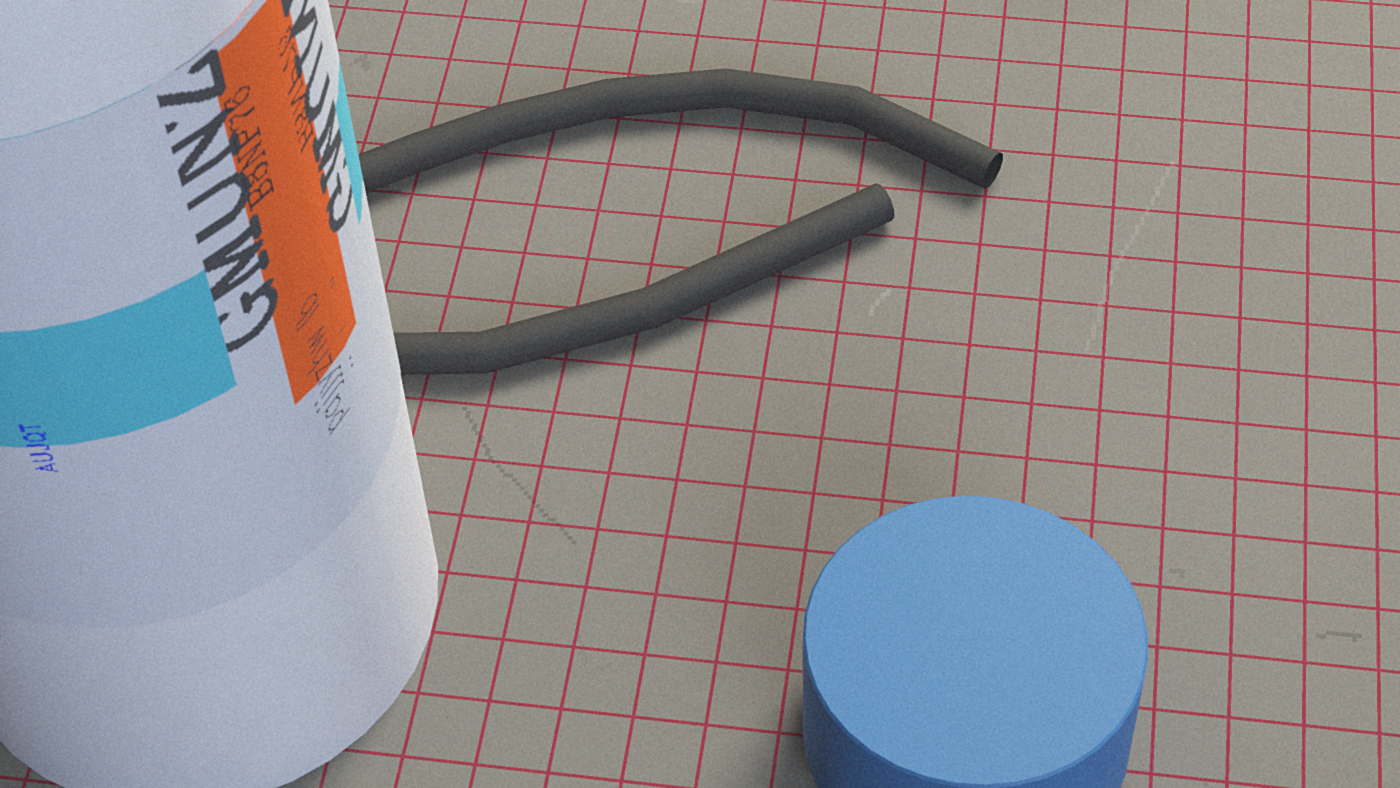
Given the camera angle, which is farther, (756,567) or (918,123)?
(918,123)

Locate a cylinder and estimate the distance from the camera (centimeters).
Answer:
(971,653), 30.0 centimeters

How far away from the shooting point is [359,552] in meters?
0.298

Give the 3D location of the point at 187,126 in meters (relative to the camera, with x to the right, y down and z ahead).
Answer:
(-0.045, -0.024, 0.234)

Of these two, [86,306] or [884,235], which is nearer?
[86,306]

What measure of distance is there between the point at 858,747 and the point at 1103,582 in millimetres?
36

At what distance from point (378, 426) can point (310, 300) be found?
0.030 meters

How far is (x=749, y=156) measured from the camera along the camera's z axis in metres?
0.376

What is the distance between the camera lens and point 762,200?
37.1 cm

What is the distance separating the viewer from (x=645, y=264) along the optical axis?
365 mm

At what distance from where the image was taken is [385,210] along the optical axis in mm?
372

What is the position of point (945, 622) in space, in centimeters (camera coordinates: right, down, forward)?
(2.8, 2.6, 30.3)

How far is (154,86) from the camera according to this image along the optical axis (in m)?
0.228

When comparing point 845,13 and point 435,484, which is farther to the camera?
point 845,13

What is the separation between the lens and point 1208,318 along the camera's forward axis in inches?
14.01

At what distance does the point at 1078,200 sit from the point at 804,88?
0.137ft

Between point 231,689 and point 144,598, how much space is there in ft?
0.073

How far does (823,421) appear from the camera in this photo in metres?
0.347
